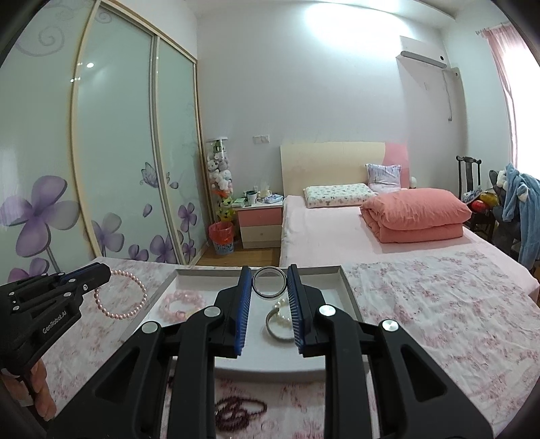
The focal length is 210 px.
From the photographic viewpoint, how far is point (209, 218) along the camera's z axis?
2.368 meters

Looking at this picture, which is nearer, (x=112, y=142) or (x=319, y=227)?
(x=112, y=142)

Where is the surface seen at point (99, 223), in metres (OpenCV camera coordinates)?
(-0.930, 0.024, 0.857)

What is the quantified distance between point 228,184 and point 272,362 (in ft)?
6.745

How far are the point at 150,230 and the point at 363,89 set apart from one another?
2.504 metres

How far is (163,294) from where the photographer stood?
32.8cm

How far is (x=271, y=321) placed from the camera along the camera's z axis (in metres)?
0.281

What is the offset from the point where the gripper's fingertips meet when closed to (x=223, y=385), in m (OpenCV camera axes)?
(-0.055, 0.156, 0.052)

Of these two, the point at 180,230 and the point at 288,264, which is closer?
the point at 288,264

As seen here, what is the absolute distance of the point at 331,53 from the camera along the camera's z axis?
172.3cm

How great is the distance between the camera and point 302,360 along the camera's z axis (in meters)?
0.211

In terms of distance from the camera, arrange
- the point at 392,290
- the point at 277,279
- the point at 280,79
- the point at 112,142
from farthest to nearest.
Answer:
the point at 280,79, the point at 112,142, the point at 392,290, the point at 277,279

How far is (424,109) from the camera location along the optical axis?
176.8cm

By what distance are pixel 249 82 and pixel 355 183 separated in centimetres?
160.8

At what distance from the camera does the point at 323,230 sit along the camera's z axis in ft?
4.419

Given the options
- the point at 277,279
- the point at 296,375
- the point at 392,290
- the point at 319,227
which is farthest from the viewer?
the point at 319,227

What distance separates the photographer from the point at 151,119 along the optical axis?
50.86 inches

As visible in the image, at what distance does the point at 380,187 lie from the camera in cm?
185.4

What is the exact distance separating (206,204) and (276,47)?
2016 mm

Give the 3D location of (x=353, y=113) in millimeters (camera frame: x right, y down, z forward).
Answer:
(912, -1153, 1938)

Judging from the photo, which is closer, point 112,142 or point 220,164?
point 112,142

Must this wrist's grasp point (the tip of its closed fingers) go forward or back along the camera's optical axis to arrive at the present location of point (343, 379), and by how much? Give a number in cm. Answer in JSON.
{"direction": "back", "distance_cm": 8.8}

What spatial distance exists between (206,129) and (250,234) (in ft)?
4.240

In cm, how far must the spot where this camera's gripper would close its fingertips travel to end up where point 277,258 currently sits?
182.0

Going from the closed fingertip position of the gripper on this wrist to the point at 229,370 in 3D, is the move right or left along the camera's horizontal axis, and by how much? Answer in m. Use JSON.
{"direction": "left", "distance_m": 0.044}

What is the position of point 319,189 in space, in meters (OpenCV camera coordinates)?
(0.483, -0.293, 1.987)

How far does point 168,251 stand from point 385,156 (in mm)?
2337
